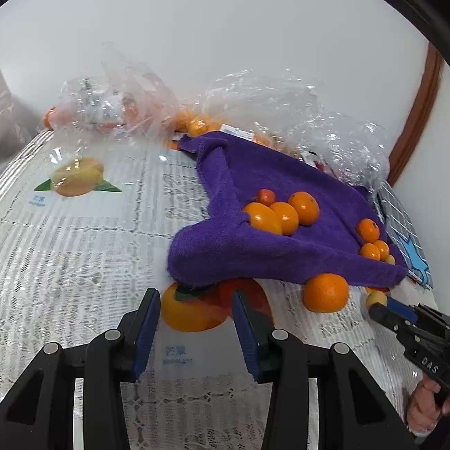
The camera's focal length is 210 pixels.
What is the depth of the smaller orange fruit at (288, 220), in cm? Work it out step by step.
Actual size: about 3.4 cm
Endpoints: (279, 201), (294, 232)
Apparent size = sqrt((294 - 279)^2 + (232 - 201)^2) = 34 px
Depth = focal length * actual size / apparent size = 210 * 3.4 / 34 = 21.0 cm
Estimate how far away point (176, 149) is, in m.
0.28
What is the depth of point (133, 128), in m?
0.24
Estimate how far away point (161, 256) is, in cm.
15.5
